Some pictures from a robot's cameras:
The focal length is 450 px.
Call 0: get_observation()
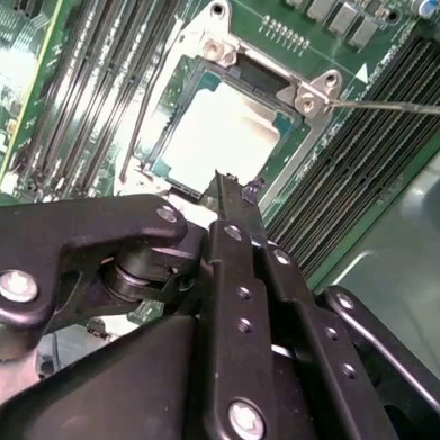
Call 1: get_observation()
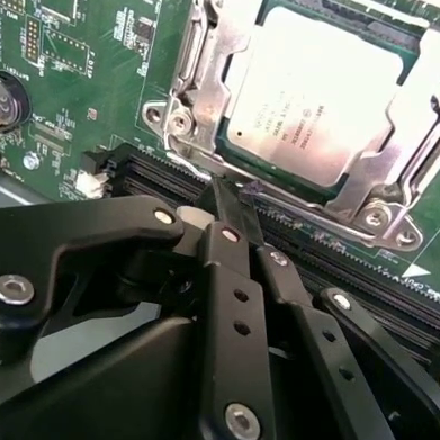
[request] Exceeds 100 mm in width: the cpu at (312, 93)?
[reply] no
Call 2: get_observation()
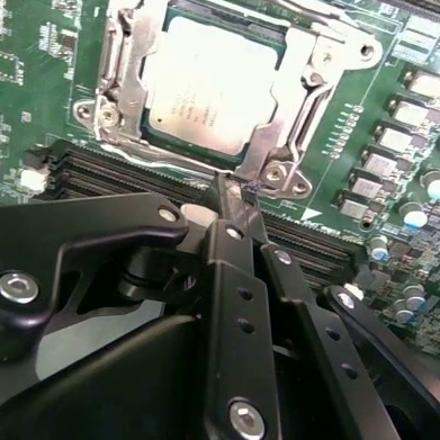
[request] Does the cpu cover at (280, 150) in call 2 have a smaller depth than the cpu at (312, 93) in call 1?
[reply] no
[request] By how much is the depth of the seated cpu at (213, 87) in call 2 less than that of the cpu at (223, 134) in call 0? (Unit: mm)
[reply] 36 mm
